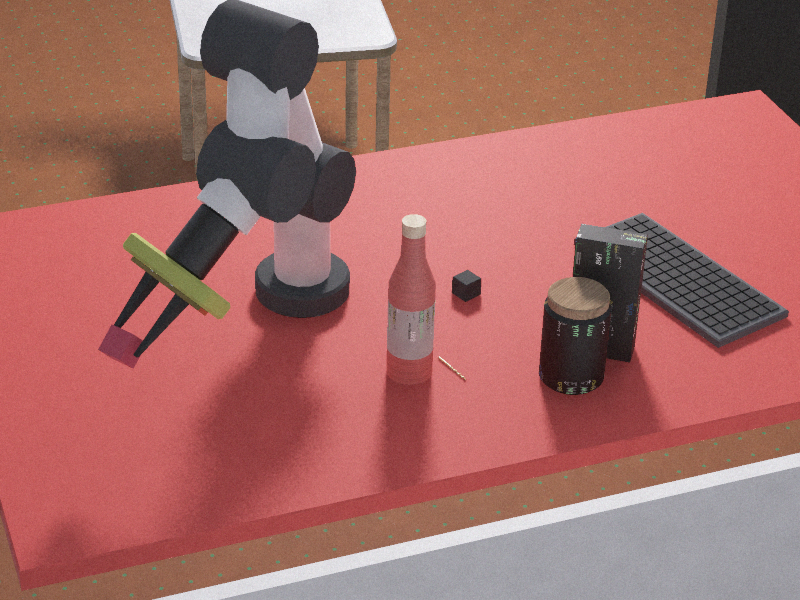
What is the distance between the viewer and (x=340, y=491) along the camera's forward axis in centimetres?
223.4

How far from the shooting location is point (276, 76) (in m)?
2.24

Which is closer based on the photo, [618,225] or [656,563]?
[656,563]

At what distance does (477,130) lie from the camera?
4.44 meters

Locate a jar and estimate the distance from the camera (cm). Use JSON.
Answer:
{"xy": [575, 335], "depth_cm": 233.9}

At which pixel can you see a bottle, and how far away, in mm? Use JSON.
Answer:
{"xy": [411, 308], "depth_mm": 2341}

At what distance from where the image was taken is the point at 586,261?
2391 mm

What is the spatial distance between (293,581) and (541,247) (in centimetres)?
99.0

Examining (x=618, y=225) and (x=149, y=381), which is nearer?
(x=149, y=381)

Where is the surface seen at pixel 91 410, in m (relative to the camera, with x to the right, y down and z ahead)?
(-0.388, 0.139, 2.351)

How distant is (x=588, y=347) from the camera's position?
2.35m

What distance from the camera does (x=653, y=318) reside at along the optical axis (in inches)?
100.18

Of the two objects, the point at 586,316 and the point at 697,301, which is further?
the point at 697,301

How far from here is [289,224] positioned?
247.3 centimetres

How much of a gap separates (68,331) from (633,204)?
2.833ft

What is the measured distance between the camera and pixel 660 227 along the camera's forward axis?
270.4cm

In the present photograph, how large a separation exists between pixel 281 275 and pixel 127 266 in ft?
0.78

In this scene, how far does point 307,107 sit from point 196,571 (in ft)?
3.62

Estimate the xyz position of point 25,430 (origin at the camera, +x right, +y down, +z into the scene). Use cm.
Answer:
(-46.4, 16.2, 231.5)
